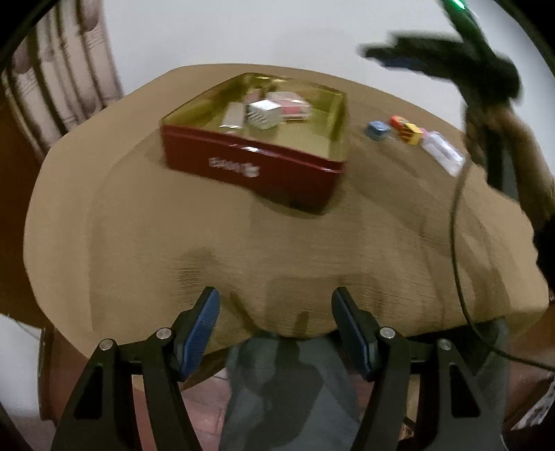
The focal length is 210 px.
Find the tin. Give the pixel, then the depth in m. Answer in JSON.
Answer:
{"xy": [255, 163], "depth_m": 0.167}

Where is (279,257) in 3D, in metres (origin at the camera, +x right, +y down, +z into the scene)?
(0.002, 0.019, 0.163)

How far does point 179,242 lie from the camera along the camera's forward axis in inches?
6.27

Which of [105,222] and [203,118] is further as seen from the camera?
[203,118]

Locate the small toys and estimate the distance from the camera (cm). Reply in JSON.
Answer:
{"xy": [406, 130], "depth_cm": 30.1}

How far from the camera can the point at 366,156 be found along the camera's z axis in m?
0.255

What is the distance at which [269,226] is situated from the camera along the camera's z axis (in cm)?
17.6

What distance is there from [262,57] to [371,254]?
588mm

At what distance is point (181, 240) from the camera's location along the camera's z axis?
0.161 metres

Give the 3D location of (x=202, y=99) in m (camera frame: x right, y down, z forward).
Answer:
(-0.089, -0.162, 0.211)

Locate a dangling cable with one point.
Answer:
(452, 229)

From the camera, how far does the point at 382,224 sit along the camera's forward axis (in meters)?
0.195

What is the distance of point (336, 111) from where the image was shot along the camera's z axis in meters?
0.288

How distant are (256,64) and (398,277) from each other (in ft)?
1.915

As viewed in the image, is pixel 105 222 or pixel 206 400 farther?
pixel 206 400

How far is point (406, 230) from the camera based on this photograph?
19.4cm

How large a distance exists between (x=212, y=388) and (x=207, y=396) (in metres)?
0.043

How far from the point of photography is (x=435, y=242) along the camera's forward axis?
0.625 ft

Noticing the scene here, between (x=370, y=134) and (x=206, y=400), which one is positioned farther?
(x=206, y=400)

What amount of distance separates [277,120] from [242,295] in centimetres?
22.8
